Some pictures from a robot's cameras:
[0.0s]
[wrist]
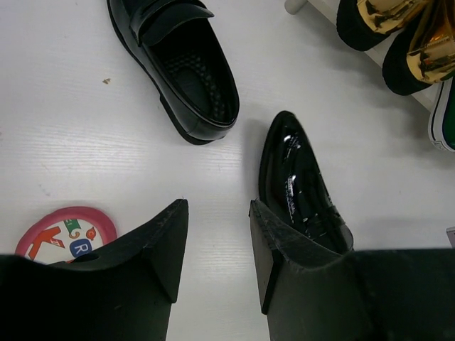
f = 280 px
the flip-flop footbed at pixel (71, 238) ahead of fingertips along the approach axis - 5.8 cm
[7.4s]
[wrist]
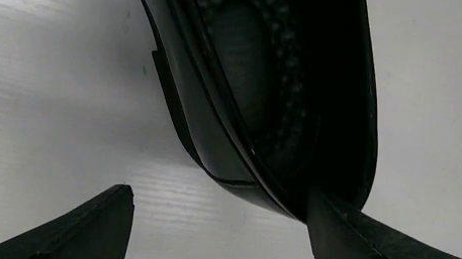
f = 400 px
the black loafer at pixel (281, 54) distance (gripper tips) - 8.5 cm
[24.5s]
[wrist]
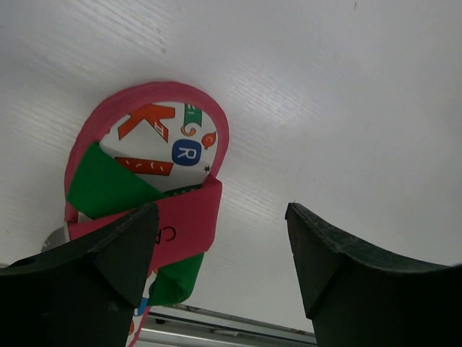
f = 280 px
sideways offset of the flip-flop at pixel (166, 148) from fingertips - left by 4.3 cm
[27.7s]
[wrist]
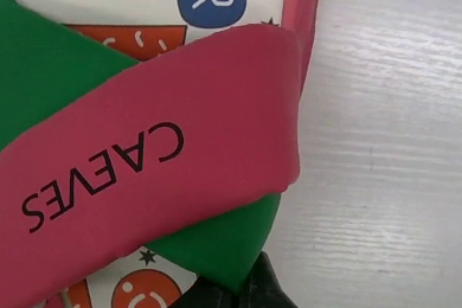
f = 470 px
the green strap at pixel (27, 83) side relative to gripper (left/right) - left
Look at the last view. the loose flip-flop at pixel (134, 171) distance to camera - 11.5 cm
